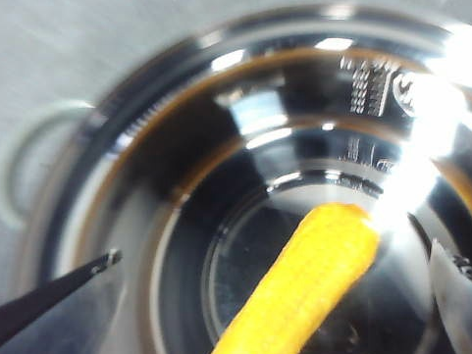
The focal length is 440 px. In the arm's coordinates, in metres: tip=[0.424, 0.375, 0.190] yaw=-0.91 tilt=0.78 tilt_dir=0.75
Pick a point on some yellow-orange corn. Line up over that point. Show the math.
Yellow-orange corn: pixel (292, 311)
Going straight down, the gripper lands at: (294, 300)
Gap right in the image ≈ 0.000 m
Gap up in the image ≈ -0.005 m
Image right, in the arm's axes = (cos(yaw), sin(yaw)) = (cos(-0.91), sin(-0.91)) = (0.614, -0.790)
Image up, in the arm's axes = (-sin(yaw), cos(yaw)) = (0.790, 0.614)
Move = gap right × image right + gap up × image up = 0.000 × (0.614, -0.790) + (-0.005) × (0.790, 0.614) = (-0.004, -0.003) m
Target = tip + move = (0.424, 0.375) + (-0.004, -0.003) = (0.420, 0.372) m
Distance to move = √((-0.004)² + (-0.003)²) = 0.005 m
Already lined up (within 0.02 m)? 0.005 < 0.02, so yes
